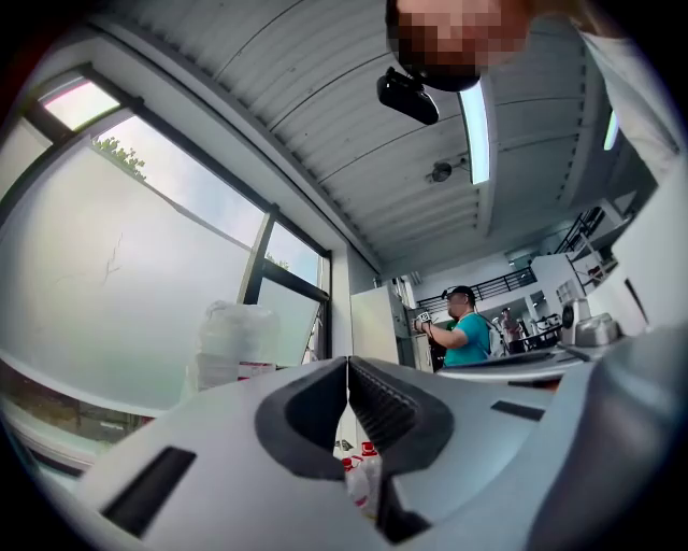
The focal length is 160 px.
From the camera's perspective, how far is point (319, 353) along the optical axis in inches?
61.36

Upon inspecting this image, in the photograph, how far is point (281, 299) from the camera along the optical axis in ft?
4.600

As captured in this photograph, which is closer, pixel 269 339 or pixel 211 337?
pixel 211 337

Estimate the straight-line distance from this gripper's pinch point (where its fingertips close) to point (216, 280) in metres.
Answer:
1.205

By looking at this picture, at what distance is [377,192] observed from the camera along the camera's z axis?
1.758m

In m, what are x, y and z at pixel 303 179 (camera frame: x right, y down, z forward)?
(-0.391, -0.946, 1.415)

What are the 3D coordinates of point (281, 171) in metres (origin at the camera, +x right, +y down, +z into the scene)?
(-0.587, -0.981, 1.308)

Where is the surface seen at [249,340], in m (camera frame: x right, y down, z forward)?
(-0.272, 0.186, 0.414)

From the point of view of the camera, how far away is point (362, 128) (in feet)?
3.809

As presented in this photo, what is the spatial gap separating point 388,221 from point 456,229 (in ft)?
3.926

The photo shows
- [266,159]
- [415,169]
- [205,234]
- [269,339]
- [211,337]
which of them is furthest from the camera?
[415,169]

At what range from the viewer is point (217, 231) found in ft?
3.313

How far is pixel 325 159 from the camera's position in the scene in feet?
4.671

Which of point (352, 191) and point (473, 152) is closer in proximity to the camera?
point (473, 152)

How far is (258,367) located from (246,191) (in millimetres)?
1540

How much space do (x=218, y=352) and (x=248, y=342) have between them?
88 mm

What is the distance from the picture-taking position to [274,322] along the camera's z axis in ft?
1.685

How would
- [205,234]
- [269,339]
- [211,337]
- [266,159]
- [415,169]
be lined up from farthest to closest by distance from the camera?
[415,169]
[266,159]
[205,234]
[269,339]
[211,337]

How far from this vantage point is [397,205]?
191.3 centimetres

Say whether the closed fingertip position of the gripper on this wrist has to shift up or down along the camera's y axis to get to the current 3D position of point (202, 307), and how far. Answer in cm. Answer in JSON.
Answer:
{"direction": "down", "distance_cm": 14.0}

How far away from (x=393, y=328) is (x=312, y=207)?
4.743ft

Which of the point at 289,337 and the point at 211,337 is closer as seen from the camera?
the point at 211,337

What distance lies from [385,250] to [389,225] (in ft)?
1.885

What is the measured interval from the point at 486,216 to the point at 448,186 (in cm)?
81.3

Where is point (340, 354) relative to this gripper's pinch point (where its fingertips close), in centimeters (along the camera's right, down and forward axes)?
(-4.4, 71.7, 139.3)

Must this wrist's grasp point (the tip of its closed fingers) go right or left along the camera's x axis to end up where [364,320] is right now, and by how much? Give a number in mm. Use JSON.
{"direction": "right", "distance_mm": 193}

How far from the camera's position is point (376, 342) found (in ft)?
4.459
